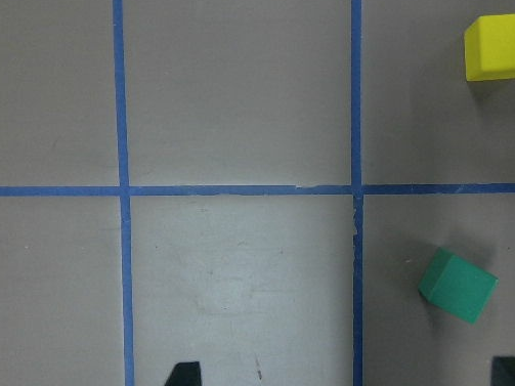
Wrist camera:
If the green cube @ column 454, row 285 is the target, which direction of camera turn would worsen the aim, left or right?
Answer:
left
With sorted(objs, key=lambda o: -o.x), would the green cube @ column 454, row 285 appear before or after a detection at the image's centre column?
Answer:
before
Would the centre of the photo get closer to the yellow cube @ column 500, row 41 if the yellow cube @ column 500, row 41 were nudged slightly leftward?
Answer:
yes
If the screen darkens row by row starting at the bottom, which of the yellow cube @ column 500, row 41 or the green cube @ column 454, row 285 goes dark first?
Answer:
the green cube
